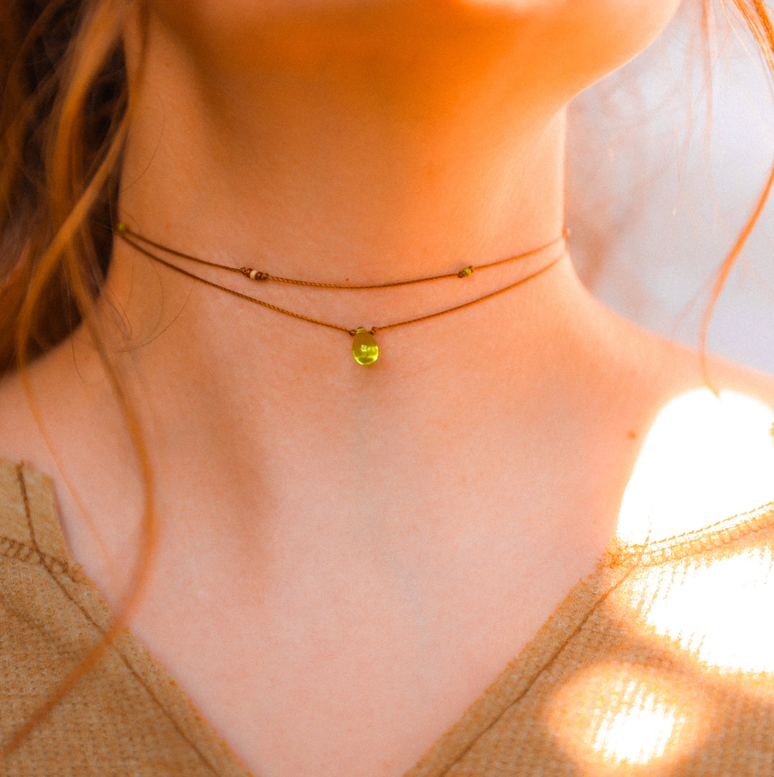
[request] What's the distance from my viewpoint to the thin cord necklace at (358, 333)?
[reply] ~0.316 m
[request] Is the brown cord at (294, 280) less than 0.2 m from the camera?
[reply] No
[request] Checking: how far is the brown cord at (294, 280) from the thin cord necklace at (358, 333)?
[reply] ~0.020 m
